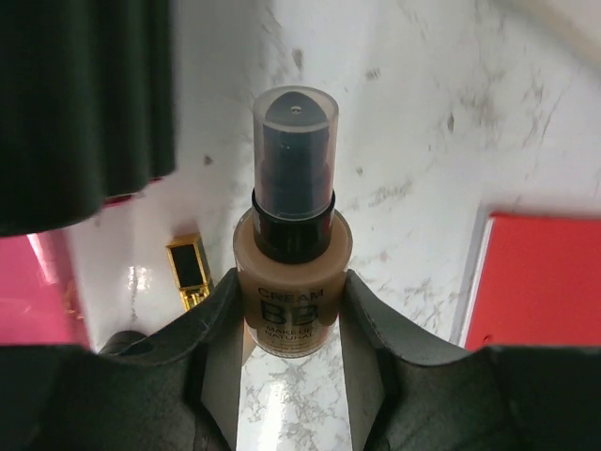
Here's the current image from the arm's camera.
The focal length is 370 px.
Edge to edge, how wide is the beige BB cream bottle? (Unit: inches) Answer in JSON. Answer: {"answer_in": 1.3}
